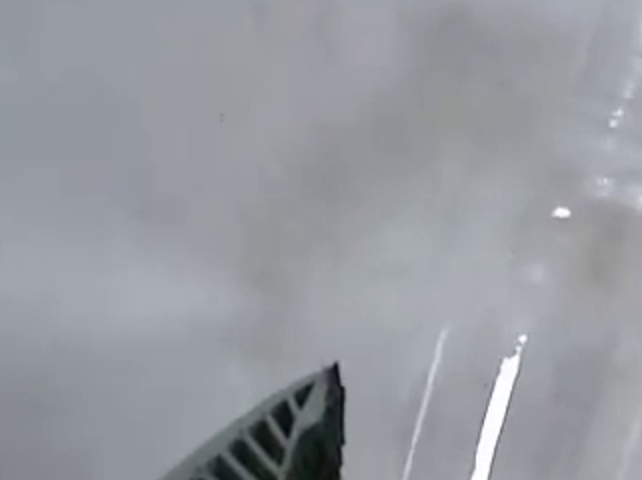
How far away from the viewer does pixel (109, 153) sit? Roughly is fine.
approximately 14cm
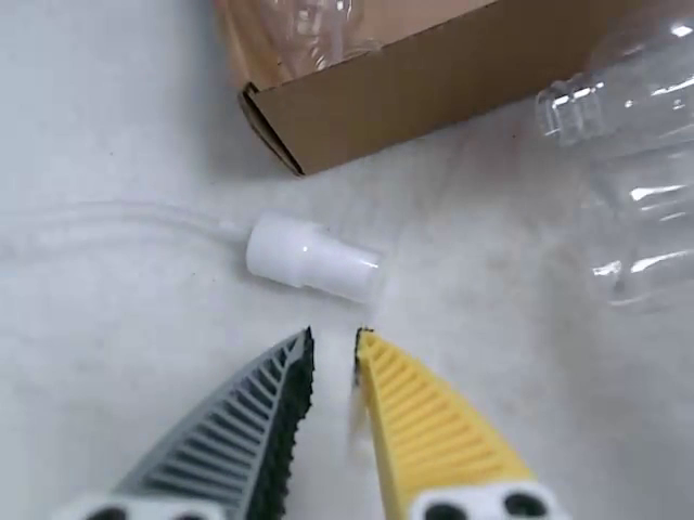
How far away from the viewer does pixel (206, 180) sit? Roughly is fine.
approximately 18cm
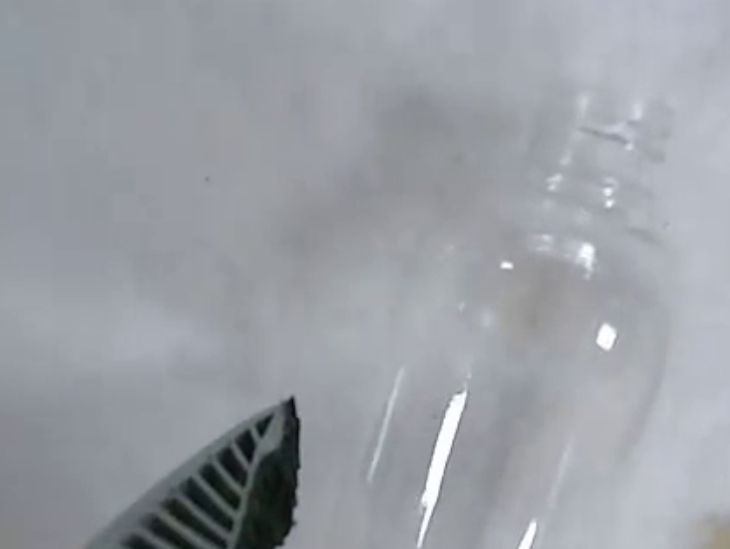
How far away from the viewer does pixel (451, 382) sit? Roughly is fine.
approximately 14cm
